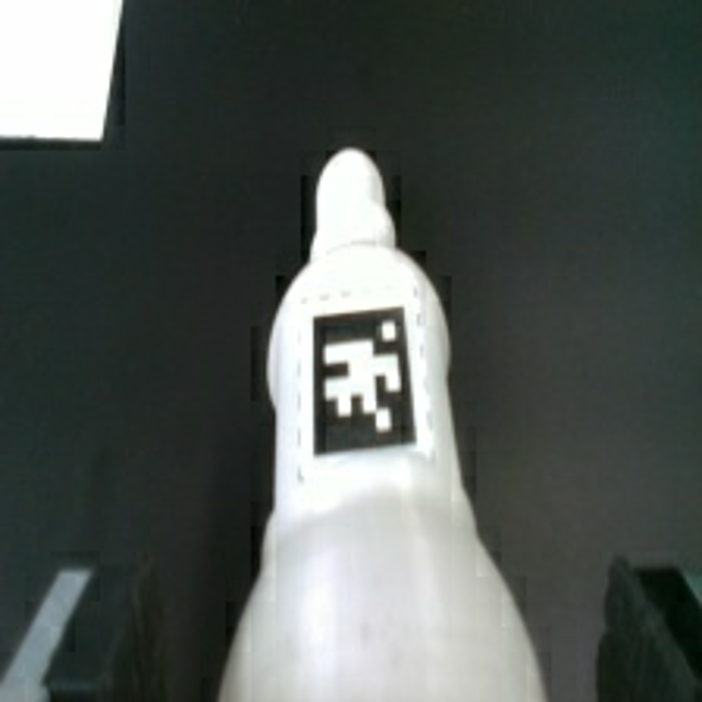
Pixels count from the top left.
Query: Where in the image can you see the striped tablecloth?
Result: No striped tablecloth in view, so I can't say.
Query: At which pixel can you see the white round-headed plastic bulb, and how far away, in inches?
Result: x=368, y=440, 3.7 inches
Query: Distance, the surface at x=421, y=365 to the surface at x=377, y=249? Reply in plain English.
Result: 0.8 inches or so.
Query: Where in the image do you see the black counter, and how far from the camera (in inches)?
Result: x=565, y=189, 7.1 inches
